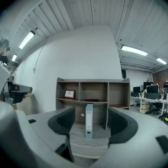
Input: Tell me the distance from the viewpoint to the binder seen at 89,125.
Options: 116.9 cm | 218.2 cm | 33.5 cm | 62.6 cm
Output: 33.5 cm
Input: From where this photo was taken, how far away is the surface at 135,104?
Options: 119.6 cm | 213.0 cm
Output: 213.0 cm
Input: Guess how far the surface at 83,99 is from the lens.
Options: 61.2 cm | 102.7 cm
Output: 61.2 cm
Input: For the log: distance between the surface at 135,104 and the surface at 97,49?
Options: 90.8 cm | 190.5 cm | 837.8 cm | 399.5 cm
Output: 399.5 cm
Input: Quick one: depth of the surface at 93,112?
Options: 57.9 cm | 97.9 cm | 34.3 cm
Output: 57.9 cm
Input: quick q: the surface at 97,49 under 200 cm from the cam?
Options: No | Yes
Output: Yes
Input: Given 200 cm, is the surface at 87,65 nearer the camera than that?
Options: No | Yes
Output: Yes
